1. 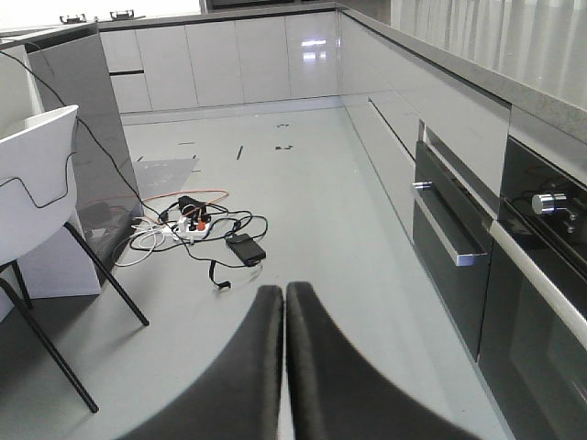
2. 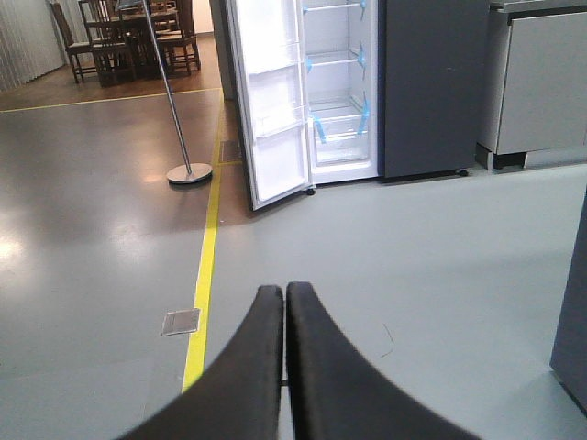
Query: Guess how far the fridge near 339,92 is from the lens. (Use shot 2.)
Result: ~2.55 meters
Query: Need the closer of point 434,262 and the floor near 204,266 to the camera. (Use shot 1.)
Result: point 434,262
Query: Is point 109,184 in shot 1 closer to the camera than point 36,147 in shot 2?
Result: yes
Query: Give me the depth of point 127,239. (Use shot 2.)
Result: ~2.06 meters
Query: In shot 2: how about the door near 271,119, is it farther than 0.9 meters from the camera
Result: yes
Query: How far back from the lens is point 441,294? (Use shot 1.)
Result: ~1.43 meters
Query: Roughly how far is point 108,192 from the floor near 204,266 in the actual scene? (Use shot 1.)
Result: ~0.51 meters
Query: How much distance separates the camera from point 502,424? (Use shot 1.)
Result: ~1.05 meters
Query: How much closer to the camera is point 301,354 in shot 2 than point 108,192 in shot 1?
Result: 1.81 meters
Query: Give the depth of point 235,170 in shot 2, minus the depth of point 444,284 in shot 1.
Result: 1.31 meters
